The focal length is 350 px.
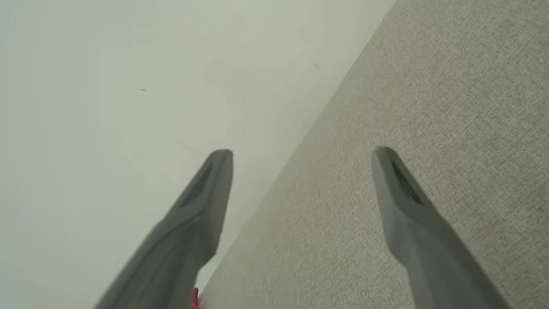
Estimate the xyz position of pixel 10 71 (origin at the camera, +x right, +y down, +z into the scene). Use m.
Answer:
(-0.470, -0.150, 0.661)

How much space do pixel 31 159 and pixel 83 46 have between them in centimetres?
31.0

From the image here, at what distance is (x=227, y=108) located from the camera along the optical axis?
2.175ft

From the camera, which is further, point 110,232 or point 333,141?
point 110,232

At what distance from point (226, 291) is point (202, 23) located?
0.420 metres

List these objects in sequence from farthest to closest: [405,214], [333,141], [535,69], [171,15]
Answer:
1. [171,15]
2. [333,141]
3. [535,69]
4. [405,214]

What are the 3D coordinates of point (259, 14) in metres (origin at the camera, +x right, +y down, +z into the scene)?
(-0.023, -0.225, 0.560)

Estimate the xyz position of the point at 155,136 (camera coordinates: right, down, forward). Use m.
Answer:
(-0.233, -0.036, 0.714)

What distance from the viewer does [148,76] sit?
641mm

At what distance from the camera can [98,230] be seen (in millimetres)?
884

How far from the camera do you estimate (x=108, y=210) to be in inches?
33.15

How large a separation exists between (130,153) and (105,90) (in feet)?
0.454

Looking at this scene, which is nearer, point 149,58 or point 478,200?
point 478,200

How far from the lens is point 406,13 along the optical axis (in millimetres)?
340

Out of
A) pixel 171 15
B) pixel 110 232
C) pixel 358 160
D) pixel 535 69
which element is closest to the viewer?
pixel 535 69

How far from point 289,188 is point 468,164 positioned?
10.80 inches

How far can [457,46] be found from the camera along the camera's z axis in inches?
9.15

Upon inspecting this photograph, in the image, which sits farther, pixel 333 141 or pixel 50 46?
pixel 50 46

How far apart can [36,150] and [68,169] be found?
70 mm

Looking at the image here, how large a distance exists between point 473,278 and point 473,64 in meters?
0.192

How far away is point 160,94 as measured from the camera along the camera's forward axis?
65.8cm

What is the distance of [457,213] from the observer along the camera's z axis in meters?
0.183

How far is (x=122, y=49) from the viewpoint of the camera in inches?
24.29
